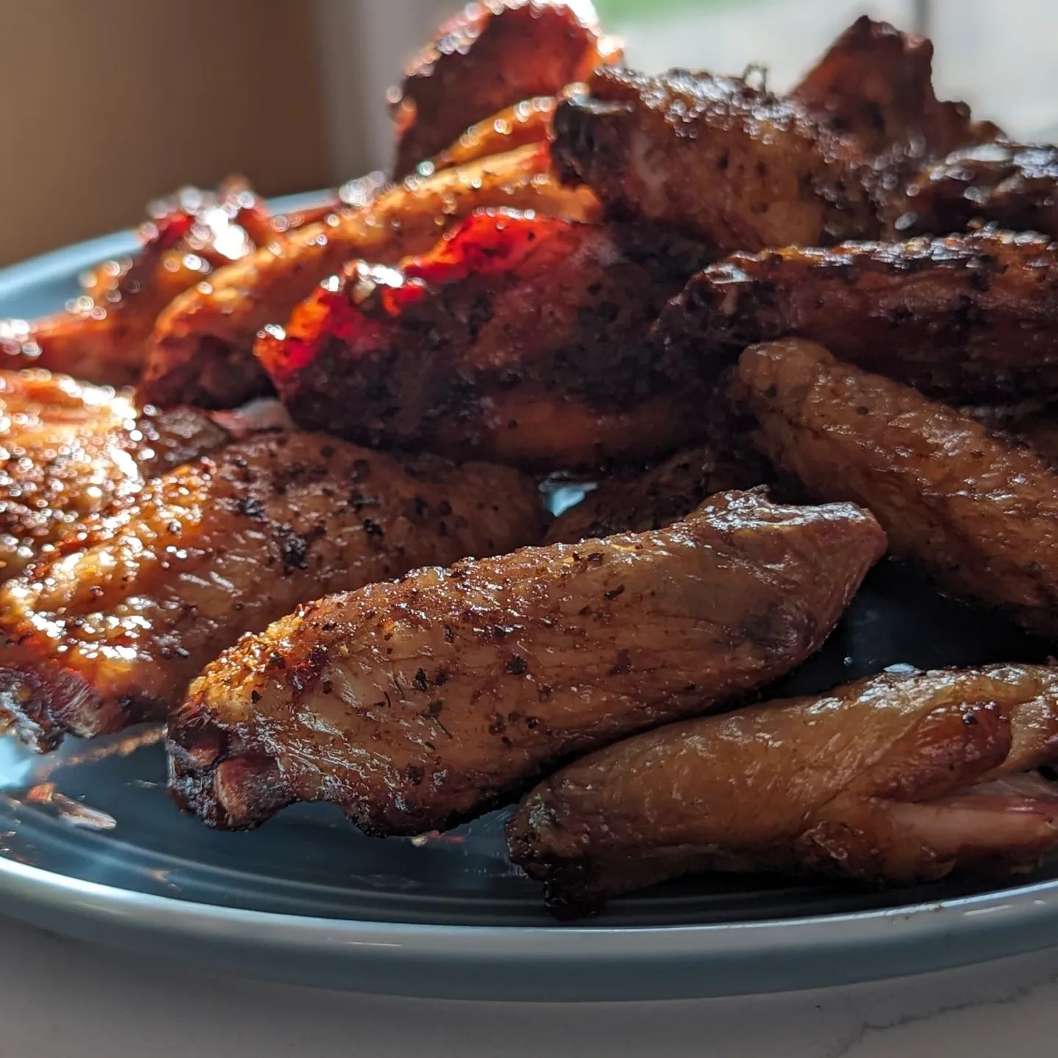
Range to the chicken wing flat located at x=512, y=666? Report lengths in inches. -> 8.3 inches
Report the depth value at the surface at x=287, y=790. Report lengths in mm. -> 212 millimeters
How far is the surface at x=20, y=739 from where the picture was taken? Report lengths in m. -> 0.236 meters
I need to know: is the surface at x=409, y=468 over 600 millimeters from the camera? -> No
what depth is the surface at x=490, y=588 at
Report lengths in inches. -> 8.5 inches
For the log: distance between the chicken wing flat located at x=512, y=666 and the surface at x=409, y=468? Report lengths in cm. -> 6.3 centimeters
